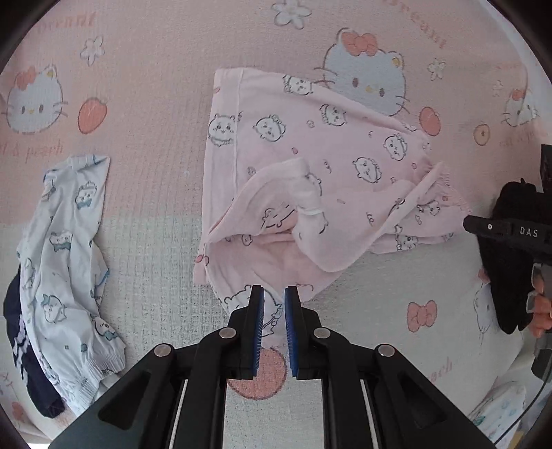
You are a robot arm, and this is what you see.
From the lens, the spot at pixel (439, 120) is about 0.282 m away.
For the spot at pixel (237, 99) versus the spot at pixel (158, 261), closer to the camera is the spot at pixel (158, 261).
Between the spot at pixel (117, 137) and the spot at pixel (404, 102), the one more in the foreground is the spot at pixel (117, 137).
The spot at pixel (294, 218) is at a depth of 0.159 m.
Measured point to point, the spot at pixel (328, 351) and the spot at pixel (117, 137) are 0.300 m apart.
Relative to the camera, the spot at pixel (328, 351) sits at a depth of 0.062 m.
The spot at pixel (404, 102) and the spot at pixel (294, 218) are 0.319 m apart.
